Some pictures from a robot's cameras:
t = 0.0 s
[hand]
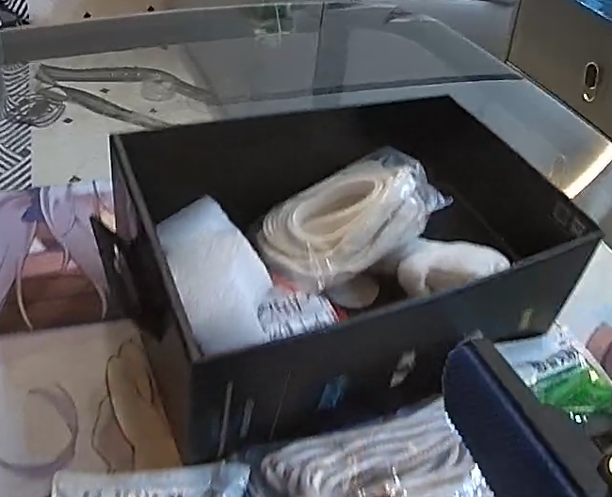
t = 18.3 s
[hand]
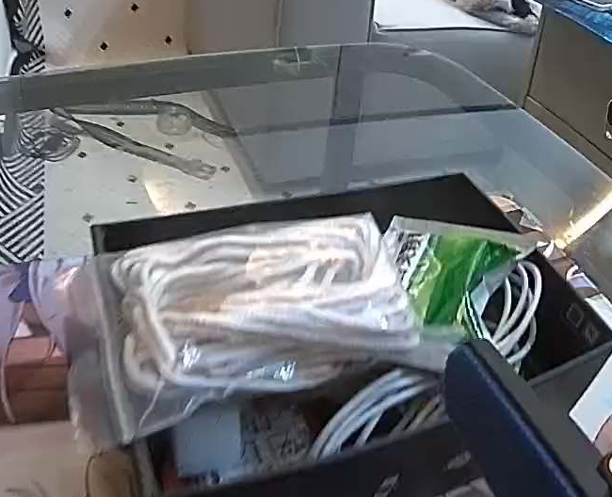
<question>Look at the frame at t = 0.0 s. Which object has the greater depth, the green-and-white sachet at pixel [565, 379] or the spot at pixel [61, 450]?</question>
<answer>the green-and-white sachet at pixel [565, 379]</answer>
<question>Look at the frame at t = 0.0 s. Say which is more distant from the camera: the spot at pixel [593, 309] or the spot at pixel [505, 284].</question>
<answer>the spot at pixel [593, 309]</answer>
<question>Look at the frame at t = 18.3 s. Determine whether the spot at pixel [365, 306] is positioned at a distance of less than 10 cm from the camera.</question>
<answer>no</answer>
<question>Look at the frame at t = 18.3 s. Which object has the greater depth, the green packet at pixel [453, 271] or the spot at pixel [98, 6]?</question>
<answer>the spot at pixel [98, 6]</answer>
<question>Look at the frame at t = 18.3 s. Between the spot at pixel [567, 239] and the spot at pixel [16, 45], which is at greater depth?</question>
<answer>the spot at pixel [16, 45]</answer>
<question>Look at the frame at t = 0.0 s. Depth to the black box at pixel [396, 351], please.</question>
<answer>approximately 19.6 cm</answer>
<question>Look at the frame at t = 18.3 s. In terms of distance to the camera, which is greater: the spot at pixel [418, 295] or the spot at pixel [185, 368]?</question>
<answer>the spot at pixel [418, 295]</answer>
